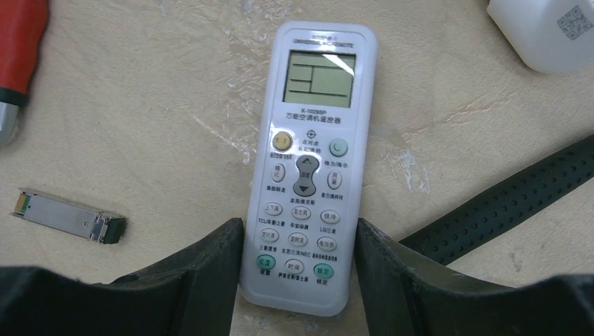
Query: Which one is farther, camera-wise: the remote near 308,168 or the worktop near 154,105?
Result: the worktop
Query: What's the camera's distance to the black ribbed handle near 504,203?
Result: 137 mm
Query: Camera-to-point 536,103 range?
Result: 155 mm
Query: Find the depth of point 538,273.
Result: 149 mm
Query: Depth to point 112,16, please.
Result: 165 mm
